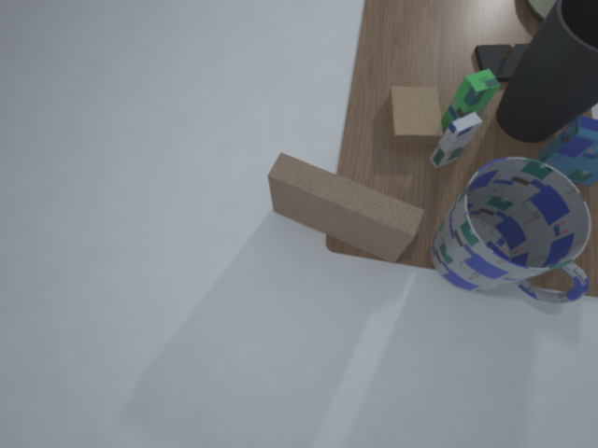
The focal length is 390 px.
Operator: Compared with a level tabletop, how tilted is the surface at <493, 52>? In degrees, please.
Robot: 0
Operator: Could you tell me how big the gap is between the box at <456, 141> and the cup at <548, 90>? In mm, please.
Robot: 62
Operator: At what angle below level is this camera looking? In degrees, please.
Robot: 69
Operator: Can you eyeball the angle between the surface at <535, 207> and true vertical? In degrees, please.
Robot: 4
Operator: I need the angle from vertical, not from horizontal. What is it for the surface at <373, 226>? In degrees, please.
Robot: 0
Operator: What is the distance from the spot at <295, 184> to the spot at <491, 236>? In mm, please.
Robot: 224
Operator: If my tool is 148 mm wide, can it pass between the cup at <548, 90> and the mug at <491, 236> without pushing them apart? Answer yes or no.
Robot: no
